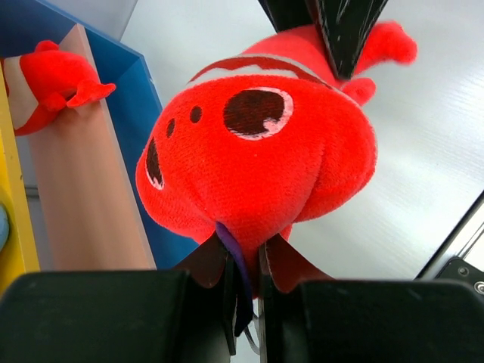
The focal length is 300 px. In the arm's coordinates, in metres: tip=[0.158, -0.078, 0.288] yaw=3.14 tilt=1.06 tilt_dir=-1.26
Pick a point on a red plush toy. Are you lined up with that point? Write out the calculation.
Red plush toy: pixel (49, 79)
Spot straight below the gripper: (247, 219)
Gap right in the image ≈ -0.365 m
Gap up in the image ≈ 0.194 m
Image right, in the arm's axes = (cos(yaw), sin(yaw)) = (cos(3.14), sin(3.14)) = (-1.000, 0.002)
Image up, in the arm's axes = (-sin(yaw), cos(yaw)) = (-0.002, -1.000)
Move = gap right * image right + gap up * image up = -0.365 * (-1.000, 0.002) + 0.194 * (-0.002, -1.000) = (0.365, -0.195) m
New position = tip + move = (0.158, -0.078) + (0.365, -0.195) = (0.523, -0.273) m
Distance to move = sqrt(0.365^2 + (-0.195)^2) = 0.414 m
Lined up (within 0.02 m)? 0.414 >= 0.02, so no
